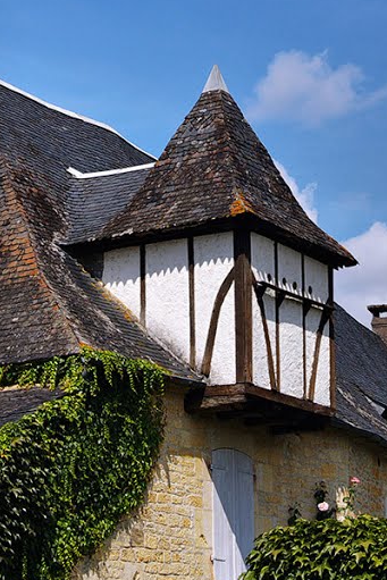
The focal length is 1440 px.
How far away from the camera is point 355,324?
83.3 feet

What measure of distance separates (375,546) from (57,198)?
8.74m

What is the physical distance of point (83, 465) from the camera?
1399 centimetres

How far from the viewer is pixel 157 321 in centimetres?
1614

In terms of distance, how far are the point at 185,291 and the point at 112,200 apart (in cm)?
222

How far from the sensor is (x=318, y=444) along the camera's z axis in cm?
1808

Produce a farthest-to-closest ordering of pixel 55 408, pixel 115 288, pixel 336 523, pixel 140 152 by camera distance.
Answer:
pixel 140 152, pixel 115 288, pixel 55 408, pixel 336 523

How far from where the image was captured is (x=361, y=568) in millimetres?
10054

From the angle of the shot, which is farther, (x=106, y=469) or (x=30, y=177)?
(x=30, y=177)

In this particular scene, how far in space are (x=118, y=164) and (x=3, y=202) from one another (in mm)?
3993

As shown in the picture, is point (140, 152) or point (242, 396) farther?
point (140, 152)

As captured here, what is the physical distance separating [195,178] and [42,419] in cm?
423

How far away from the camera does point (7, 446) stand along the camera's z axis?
42.4 ft

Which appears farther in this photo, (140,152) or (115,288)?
(140,152)

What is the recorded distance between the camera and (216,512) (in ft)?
51.9

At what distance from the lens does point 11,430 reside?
13.1 m

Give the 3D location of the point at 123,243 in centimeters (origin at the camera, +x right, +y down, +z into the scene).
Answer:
(-80, -53, 1644)

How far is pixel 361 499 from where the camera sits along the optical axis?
19167 mm

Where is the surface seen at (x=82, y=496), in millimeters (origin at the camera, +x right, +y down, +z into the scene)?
(-1083, 2014, 13938)

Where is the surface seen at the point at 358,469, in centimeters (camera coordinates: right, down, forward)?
(218, 238, 1915)

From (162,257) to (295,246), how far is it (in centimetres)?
160

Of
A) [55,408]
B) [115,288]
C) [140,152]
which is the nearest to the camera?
[55,408]

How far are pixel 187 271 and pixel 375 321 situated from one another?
14489 mm
